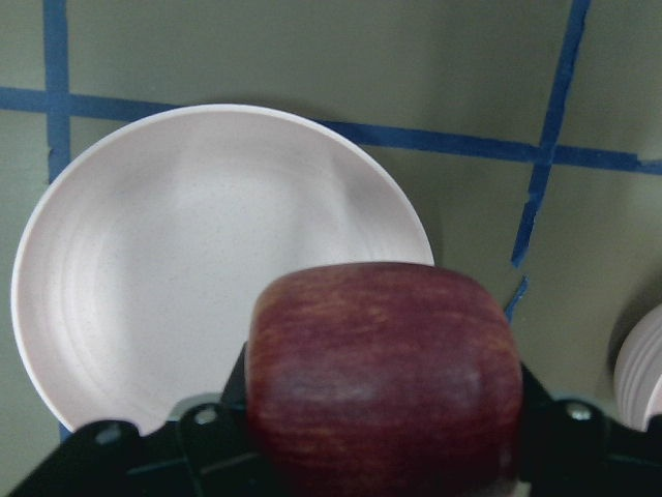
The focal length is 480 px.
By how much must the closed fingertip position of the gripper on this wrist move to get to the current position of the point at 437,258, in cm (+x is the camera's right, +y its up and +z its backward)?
(4.2, 3.2, -10.6)

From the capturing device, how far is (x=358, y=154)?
0.697ft

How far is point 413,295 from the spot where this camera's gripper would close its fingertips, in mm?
44

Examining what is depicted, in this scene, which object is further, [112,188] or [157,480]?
[112,188]

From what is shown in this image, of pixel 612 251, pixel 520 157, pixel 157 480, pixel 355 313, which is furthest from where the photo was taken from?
pixel 612 251

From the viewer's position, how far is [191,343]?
256mm

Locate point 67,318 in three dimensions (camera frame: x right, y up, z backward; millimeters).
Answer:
(-134, -35, -238)

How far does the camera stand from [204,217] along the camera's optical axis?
239 millimetres

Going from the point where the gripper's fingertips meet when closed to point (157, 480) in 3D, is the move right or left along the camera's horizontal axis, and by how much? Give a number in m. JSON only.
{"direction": "left", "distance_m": 0.049}

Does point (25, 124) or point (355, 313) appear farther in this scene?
point (25, 124)

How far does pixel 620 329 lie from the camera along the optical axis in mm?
296

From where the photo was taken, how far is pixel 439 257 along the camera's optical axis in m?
0.265

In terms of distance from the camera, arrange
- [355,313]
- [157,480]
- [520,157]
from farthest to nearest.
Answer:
[520,157] → [355,313] → [157,480]

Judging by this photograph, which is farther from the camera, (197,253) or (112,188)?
(197,253)

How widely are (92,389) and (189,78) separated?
6.41 inches

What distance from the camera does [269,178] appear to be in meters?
0.236

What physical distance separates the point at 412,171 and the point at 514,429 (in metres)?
0.158

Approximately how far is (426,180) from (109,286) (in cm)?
16.9

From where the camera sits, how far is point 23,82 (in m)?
0.215

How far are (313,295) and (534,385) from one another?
59 mm

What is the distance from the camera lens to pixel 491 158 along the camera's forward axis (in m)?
0.252

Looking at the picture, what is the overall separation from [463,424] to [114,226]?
0.190 m

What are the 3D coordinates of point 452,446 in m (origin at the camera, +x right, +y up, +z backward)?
(0.025, -0.045, -0.108)

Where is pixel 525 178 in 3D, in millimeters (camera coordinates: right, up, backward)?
(99, 36, -258)

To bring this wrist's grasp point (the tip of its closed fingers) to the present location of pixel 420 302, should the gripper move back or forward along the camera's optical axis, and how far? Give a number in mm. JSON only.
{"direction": "back", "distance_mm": 36}

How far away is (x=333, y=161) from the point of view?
222mm

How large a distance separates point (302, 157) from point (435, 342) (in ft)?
0.441
